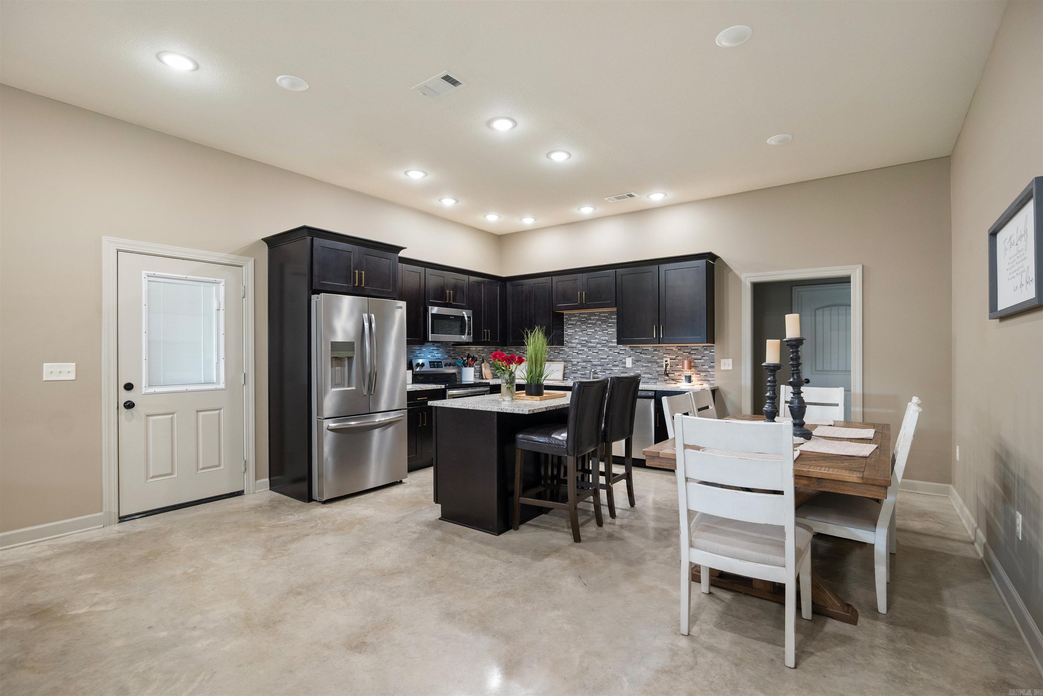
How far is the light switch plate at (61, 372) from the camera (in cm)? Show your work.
Opposite edges: (42, 371), (75, 371)
True size ~ 23.1 cm
Apparent size = 75 - 42 = 33 px
Focal length ~ 460 px
Distance = focal length * true size / apparent size = 460 * 23.1 / 33 = 322.0 cm
